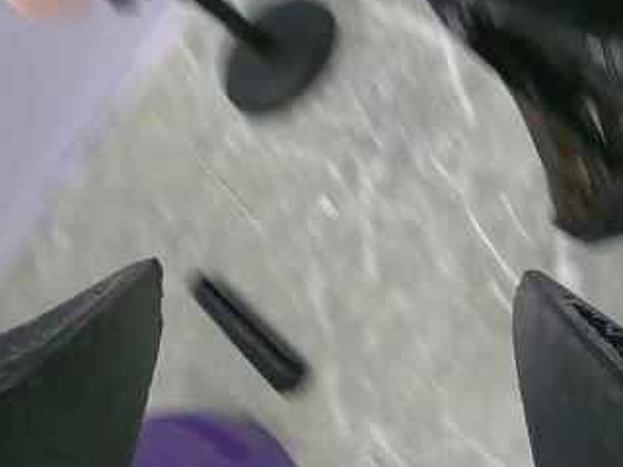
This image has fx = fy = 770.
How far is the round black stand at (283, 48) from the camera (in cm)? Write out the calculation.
Actual span ≈ 10.8 cm
Edges: (231, 101), (326, 6)
Span in pixels = √((326 - 231)² + (101 - 6)²) = 134 px
Distance = focal length × actual span / span in pixels = 770 × 10.8 / 134 = 62.1 cm
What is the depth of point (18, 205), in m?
0.744
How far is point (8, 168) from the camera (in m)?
0.719
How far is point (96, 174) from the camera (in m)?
0.702
